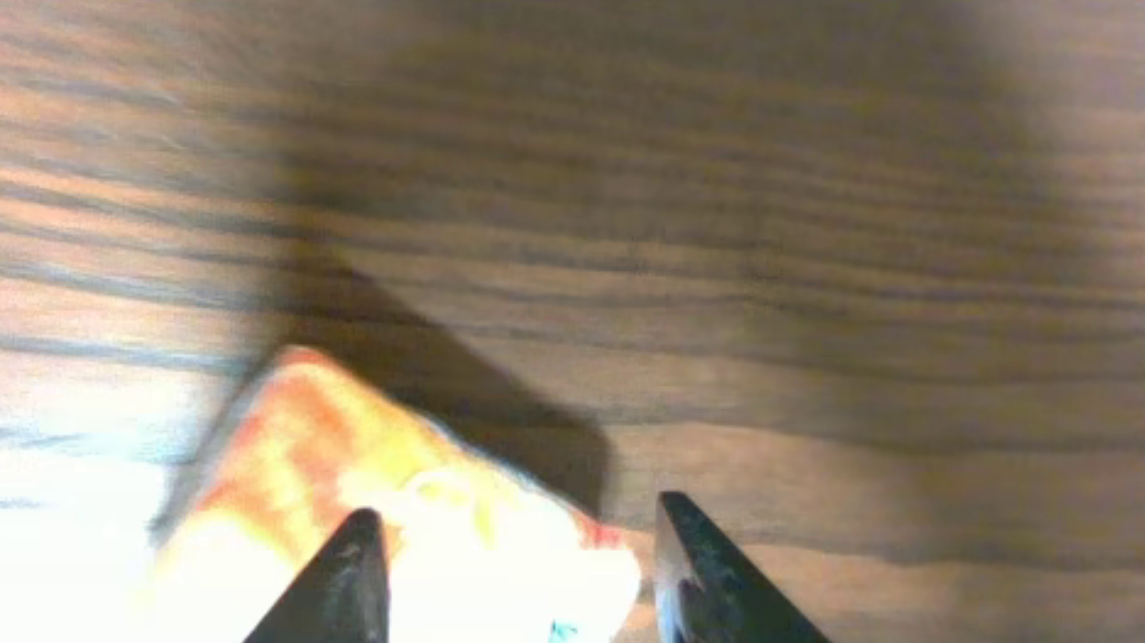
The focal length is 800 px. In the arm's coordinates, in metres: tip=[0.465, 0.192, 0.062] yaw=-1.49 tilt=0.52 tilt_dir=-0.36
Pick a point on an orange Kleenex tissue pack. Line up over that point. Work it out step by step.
Orange Kleenex tissue pack: pixel (512, 570)
Where the gripper would land: (449, 502)
Error right in the image ≈ 0.011 m
Error up in the image ≈ -0.012 m
Image right, in the arm's axes = (cos(yaw), sin(yaw)) = (cos(-1.49), sin(-1.49)) = (0.081, -0.997)
Image up, in the arm's axes = (-sin(yaw), cos(yaw)) = (0.997, 0.081)
Move = error right × image right + error up × image up = 0.011 × (0.081, -0.997) + (-0.012) × (0.997, 0.081) = (-0.011, -0.012) m
New position = tip + move = (0.465, 0.192) + (-0.011, -0.012) = (0.454, 0.180) m
Length of the move = √((-0.011)² + (-0.012)²) = 0.016 m
Lined up before moving (within 0.02 m)? 0.016 < 0.02, so yes
